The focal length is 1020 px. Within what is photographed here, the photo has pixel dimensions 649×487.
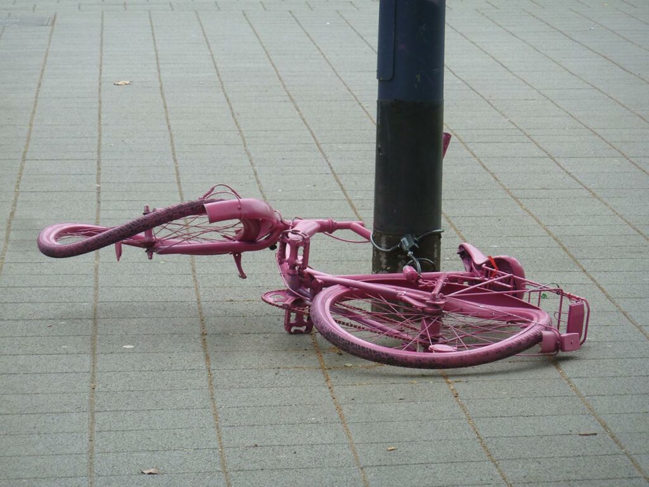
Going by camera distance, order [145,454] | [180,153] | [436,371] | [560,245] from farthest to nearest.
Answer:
[180,153], [560,245], [436,371], [145,454]

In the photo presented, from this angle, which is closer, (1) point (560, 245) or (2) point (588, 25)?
(1) point (560, 245)

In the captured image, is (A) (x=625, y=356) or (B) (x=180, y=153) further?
(B) (x=180, y=153)

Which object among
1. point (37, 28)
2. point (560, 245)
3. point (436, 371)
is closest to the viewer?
point (436, 371)

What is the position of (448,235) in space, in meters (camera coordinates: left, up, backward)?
(-0.88, 0.06, -7.28)

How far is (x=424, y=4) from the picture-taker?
5.45m

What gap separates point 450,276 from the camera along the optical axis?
5.66 meters

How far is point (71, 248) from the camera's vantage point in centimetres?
553

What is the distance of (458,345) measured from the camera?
17.8 ft

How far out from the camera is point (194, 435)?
448 centimetres

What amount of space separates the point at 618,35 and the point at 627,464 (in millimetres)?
10740

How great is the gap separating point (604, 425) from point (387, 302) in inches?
52.4

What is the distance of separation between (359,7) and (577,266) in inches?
378

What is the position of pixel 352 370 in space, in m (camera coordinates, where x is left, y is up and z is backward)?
(-0.14, -0.64, -5.21)

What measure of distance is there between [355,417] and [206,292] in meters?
1.82

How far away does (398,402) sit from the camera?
4824 millimetres

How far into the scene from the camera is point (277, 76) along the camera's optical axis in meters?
11.7

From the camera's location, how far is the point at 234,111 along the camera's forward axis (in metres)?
10.3

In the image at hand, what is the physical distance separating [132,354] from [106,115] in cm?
529

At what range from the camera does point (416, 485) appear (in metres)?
4.12

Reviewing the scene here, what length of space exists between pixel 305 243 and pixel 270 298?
39 cm

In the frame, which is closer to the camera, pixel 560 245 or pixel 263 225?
pixel 263 225

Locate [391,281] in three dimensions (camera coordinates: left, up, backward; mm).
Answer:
(-367, -207, -5609)
